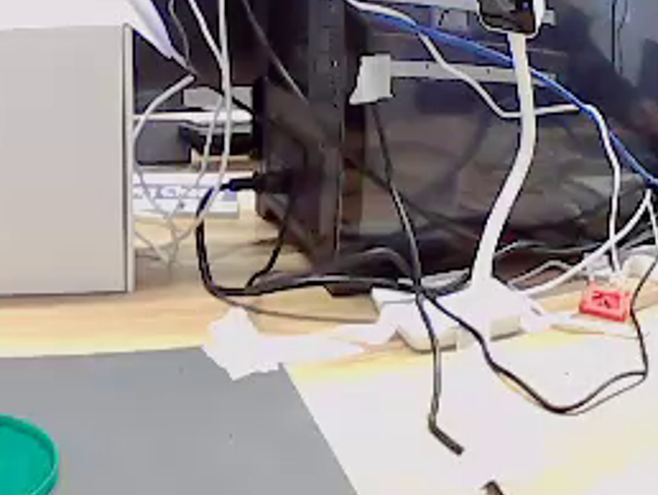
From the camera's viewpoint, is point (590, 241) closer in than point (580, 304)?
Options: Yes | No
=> No
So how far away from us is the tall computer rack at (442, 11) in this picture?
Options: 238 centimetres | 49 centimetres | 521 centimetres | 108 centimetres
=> 49 centimetres
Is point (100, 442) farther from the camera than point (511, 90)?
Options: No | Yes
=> No
